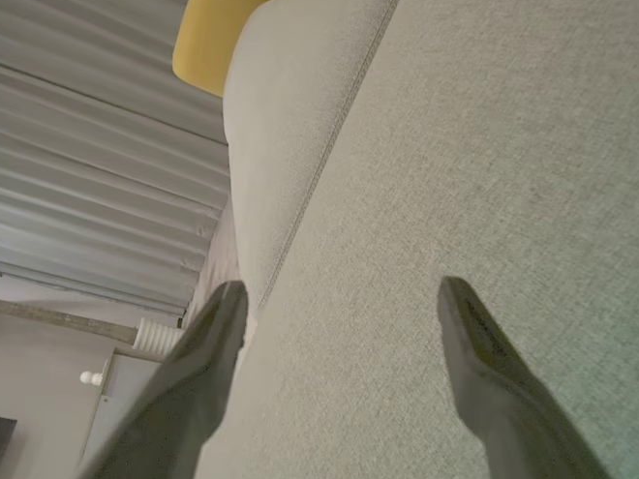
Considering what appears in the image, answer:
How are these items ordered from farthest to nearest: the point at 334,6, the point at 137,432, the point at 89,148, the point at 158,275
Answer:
the point at 158,275 → the point at 89,148 → the point at 334,6 → the point at 137,432

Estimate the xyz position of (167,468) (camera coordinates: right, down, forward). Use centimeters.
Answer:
(-2.2, 3.3, 6.7)

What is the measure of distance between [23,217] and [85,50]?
4.489ft

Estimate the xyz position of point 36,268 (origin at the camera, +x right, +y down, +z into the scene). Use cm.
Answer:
(-229.1, 23.7, 389.6)

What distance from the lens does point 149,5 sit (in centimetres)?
332.4

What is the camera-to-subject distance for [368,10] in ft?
1.84

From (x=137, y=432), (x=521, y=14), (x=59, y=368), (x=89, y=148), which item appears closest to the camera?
(x=137, y=432)

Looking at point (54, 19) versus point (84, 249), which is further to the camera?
point (84, 249)

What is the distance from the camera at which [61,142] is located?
3576 mm

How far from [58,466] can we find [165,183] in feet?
6.89

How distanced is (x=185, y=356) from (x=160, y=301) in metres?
4.36

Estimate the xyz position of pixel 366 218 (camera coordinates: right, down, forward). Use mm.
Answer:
(27, -12, 277)

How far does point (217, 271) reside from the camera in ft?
10.88

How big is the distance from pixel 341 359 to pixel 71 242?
414.0cm

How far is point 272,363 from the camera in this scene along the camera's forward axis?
0.35 metres

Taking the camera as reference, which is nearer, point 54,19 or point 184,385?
point 184,385

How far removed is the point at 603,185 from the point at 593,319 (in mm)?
41

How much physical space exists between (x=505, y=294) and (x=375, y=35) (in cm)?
45.9

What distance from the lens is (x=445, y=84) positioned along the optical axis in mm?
244

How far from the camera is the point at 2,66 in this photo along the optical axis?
10.892 ft

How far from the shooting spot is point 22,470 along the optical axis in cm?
248.9

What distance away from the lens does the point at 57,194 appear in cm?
371.7

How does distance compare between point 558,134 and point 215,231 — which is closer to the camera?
point 558,134
